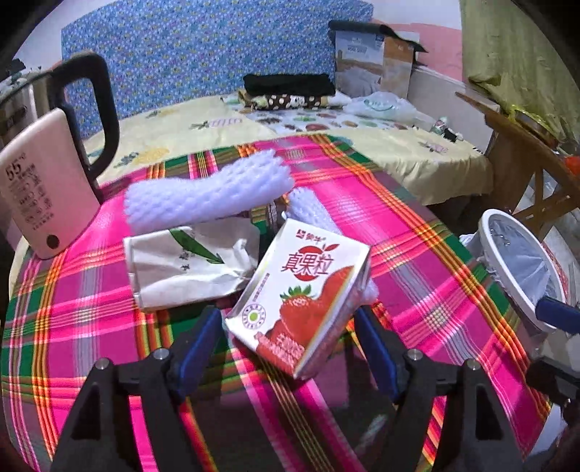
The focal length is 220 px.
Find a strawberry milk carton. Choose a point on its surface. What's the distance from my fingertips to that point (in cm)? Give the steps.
Where the fingertips would meet: pixel (286, 307), depth ≈ 13.1 cm
Strawberry milk carton: pixel (290, 315), depth ≈ 9.9 cm
Forward = object depth - fingertip depth = 9.9 - 13.1 = -3.2 cm
Right of the fingertips ≈ 0.2 cm
Down from the fingertips ≈ -0.5 cm
Distance = sqrt(forward^2 + right^2 + down^2) = sqrt((-3.2)^2 + 0.2^2 + (-0.5)^2) = 3.2 cm
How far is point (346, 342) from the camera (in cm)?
13.1
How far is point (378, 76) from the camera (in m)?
0.827
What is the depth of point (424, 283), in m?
0.162
